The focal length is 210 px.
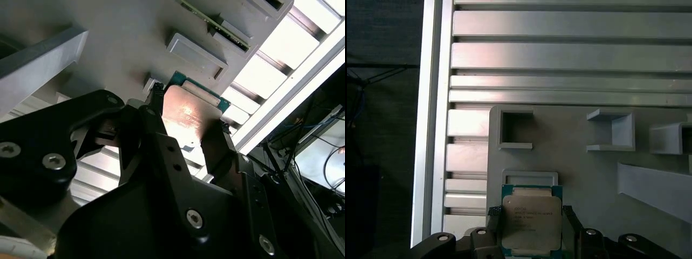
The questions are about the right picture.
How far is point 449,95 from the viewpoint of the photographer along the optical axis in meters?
0.250

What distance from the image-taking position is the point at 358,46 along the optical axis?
117.1 cm

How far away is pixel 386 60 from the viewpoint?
45.68 inches

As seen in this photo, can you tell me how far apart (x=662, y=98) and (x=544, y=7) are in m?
0.173

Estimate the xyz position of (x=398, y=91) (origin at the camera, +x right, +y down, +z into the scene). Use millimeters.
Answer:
(-642, -215, 1135)

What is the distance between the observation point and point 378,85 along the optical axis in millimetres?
1139

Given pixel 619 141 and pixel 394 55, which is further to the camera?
pixel 394 55

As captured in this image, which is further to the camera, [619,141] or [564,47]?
[564,47]

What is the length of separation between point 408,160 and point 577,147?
108.2cm

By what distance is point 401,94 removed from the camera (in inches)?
44.62

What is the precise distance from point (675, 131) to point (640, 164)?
0.051 metres

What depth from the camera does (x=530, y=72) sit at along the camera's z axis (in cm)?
25.0

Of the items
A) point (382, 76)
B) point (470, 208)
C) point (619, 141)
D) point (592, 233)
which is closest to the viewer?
point (592, 233)

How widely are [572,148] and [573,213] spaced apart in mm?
98

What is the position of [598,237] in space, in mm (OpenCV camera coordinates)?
(41, 54, 108)

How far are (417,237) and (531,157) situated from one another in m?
0.158

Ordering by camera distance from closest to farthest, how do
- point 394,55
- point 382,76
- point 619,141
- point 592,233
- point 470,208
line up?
point 592,233, point 619,141, point 470,208, point 382,76, point 394,55

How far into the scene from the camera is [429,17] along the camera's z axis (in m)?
0.255

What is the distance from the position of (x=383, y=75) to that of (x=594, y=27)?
1.108 m

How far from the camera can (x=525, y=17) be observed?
252 millimetres

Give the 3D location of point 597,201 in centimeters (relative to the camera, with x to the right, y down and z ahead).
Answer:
(8.5, 7.5, 22.8)

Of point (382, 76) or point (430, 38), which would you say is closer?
point (430, 38)

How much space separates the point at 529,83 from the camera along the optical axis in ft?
0.811
